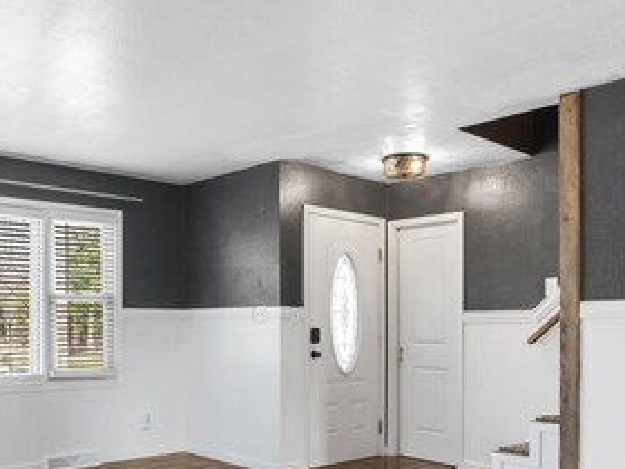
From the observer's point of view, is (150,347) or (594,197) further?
(150,347)

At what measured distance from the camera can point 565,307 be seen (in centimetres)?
409

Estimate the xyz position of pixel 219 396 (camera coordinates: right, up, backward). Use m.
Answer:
(-0.82, -1.43, -5.82)

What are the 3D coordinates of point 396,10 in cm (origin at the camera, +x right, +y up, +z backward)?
(33, 93, -313)

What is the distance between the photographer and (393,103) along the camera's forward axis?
4.36m

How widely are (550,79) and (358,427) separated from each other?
3.29 meters

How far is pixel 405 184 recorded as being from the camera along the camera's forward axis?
6.49 m

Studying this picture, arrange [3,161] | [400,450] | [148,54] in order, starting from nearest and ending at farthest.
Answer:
[148,54] → [3,161] → [400,450]

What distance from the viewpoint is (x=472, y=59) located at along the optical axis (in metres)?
3.72

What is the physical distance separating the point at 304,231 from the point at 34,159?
89.7 inches

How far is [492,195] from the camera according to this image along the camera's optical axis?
5.89 m

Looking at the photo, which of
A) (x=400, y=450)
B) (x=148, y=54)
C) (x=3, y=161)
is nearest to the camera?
(x=148, y=54)

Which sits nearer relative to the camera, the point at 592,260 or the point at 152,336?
the point at 592,260

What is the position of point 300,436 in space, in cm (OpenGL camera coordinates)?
(-11, -166, -543)

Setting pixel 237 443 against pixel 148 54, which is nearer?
pixel 148 54

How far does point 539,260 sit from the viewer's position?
18.2ft

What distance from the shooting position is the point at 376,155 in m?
5.56

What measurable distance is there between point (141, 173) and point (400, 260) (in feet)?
8.12

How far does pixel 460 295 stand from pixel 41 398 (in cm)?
360

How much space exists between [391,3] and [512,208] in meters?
3.06

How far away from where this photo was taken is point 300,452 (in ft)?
17.7

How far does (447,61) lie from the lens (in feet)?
12.3

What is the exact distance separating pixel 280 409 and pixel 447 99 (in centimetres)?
260
